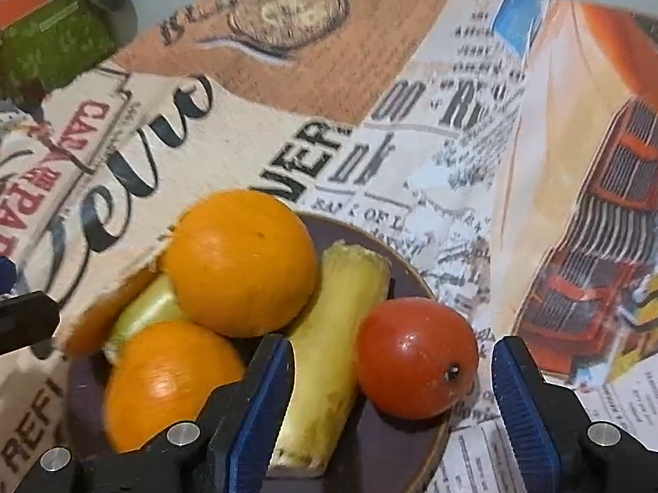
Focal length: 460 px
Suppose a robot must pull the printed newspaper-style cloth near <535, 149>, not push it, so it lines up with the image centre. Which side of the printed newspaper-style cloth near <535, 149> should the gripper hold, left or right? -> left
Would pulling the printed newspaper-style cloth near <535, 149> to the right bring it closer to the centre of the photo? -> no
